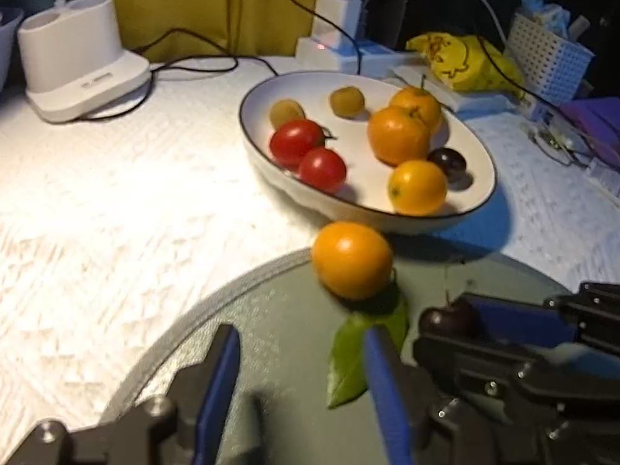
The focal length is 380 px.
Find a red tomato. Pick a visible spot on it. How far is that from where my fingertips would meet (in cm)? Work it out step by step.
Where the fingertips would meet: pixel (298, 341), depth ≈ 13.1 cm
Red tomato: pixel (324, 170), depth ≈ 20.0 cm
Forward = object depth − fingertip depth = 20.0 − 13.1 = 6.9 cm
Right of the fingertips ≈ 1.4 cm
Down from the fingertips ≈ -7.3 cm
Distance = √(forward² + right² + down²) = √(6.9² + 1.4² + (-7.3)²) = 10.1 cm
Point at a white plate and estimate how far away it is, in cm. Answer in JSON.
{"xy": [368, 173], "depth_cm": 24.0}
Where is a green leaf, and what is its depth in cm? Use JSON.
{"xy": [348, 382], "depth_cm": 14.1}
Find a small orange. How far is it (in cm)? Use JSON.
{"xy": [417, 187], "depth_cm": 19.9}
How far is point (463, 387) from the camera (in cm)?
12.1
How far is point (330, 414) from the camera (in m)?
0.134
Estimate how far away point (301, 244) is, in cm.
19.5
